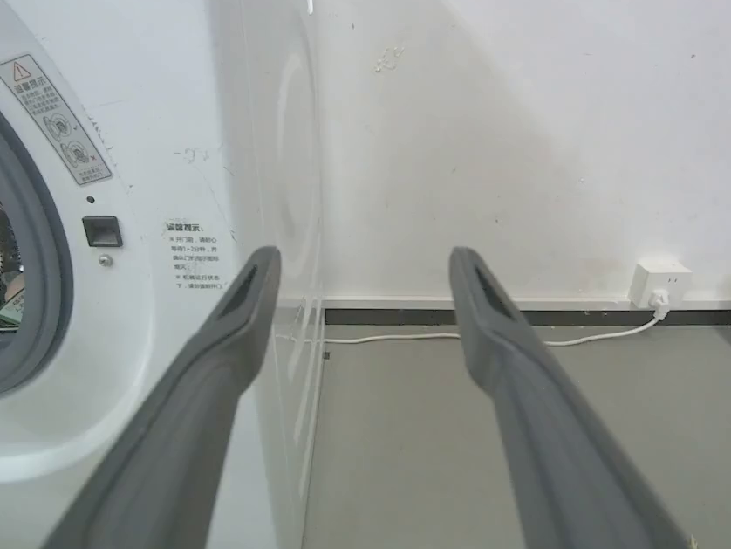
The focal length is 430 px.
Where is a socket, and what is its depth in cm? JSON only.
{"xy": [659, 272], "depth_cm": 83.1}
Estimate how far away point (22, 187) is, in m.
0.27
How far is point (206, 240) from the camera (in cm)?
25.9
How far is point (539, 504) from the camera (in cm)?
6.2
